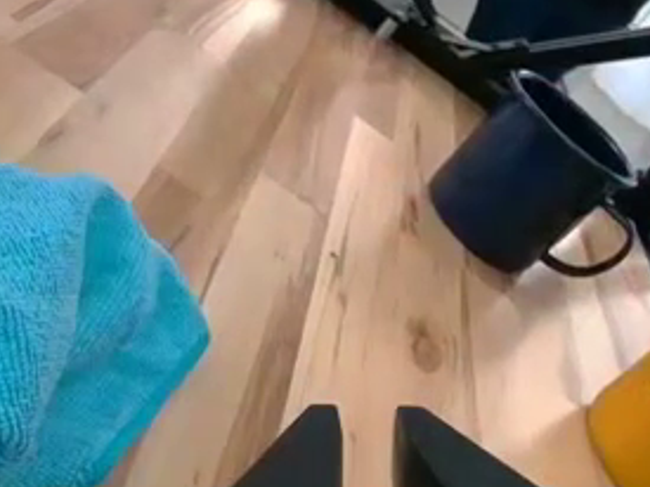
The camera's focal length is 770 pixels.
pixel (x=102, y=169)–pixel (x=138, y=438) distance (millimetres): 132
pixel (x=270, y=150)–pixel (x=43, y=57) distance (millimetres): 125
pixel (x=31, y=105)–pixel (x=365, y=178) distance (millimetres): 207
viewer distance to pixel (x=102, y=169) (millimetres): 324
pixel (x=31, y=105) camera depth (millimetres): 326
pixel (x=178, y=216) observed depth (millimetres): 331
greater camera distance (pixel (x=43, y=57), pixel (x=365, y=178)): pixel (x=365, y=178)
